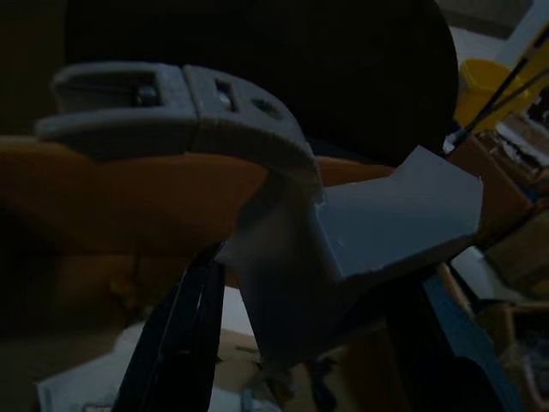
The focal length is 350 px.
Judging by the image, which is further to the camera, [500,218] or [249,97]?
[500,218]

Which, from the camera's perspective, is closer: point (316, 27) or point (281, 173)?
point (281, 173)

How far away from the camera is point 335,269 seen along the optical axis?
65mm

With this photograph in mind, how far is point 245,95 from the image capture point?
67 mm

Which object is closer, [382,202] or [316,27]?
[382,202]

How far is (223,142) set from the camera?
63 mm

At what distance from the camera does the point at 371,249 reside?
0.068 meters

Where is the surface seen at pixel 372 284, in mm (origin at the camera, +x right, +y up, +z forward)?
(20, -17, 71)

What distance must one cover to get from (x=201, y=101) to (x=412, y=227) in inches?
2.00

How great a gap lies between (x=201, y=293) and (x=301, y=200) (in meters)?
0.034

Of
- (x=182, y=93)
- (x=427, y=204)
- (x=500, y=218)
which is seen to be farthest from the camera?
(x=500, y=218)

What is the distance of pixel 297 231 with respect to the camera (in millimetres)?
71

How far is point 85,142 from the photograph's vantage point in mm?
62

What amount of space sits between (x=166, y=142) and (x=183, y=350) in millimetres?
41

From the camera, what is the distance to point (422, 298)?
0.074 meters

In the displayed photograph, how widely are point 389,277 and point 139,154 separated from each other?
0.181ft

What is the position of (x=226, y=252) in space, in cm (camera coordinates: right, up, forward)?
(-1.3, -1.3, 9.1)

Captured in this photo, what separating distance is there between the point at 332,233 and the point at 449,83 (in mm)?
332

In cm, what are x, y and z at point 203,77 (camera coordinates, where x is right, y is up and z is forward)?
(-1.3, 2.4, 6.6)

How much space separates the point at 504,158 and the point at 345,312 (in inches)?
38.75

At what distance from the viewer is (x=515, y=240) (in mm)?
838

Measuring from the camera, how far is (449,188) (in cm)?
9.1

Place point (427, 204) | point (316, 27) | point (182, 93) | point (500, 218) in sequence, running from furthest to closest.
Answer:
1. point (500, 218)
2. point (316, 27)
3. point (427, 204)
4. point (182, 93)
